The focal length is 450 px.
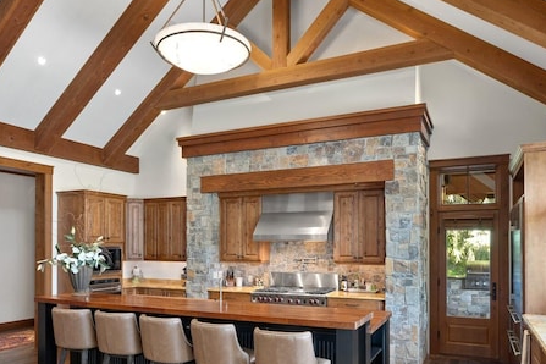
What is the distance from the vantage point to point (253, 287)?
6.93 meters

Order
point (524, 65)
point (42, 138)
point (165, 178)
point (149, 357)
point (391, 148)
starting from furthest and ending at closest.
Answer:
point (165, 178) > point (42, 138) > point (391, 148) > point (524, 65) > point (149, 357)

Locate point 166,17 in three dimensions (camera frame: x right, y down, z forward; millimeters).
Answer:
(-1538, -2362, 6588)

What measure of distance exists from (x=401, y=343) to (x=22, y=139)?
6.29 meters

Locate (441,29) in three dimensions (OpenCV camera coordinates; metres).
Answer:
(1.98, -1.78, 5.38)

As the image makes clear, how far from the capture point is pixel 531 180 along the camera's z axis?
4.14 meters

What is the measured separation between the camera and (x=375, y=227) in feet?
20.5

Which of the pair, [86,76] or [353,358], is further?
[86,76]

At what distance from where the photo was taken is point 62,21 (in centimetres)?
577

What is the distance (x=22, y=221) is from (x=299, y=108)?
5.84 m

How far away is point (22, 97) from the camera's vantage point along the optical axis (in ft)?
21.0

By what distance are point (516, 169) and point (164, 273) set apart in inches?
243

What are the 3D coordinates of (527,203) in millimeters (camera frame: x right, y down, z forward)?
(2341, 203, 4120)

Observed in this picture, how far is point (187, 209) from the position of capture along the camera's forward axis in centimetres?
721

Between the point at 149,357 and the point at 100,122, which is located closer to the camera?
the point at 149,357

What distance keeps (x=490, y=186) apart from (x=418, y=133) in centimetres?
147

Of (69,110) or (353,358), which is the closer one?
(353,358)

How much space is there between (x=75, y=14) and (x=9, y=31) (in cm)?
84

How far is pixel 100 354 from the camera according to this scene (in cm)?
491

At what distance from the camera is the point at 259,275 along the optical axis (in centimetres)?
713

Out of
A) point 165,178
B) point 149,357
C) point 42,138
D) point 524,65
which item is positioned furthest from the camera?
point 165,178

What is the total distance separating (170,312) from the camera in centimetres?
395

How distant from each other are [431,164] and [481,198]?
840 mm
